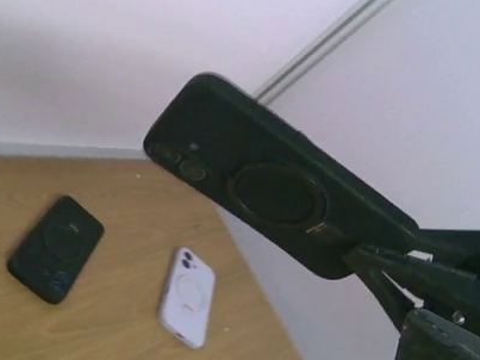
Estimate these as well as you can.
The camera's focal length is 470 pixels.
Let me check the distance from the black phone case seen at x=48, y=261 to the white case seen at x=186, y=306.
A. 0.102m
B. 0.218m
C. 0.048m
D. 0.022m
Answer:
B.
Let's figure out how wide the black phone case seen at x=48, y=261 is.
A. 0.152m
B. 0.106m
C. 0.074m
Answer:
C.
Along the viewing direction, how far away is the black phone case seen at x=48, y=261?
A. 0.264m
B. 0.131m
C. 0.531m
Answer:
C.
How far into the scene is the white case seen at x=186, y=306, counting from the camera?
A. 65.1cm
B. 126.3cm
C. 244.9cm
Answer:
A.
